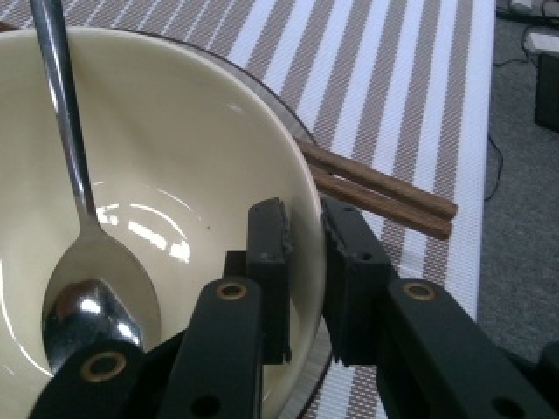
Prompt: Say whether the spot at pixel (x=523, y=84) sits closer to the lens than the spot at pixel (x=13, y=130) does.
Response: Nope.

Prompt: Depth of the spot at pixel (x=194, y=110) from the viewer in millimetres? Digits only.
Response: 106

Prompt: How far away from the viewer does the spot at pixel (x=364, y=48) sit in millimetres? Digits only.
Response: 227

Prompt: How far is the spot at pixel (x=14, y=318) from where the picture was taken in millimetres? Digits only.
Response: 108

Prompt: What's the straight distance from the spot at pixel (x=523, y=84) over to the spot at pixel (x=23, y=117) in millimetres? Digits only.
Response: 1430

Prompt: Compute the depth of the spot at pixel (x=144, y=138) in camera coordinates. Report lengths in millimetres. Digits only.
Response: 121

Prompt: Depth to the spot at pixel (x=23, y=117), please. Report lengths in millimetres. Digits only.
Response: 99

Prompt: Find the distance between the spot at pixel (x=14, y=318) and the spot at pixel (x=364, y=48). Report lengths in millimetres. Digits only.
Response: 217

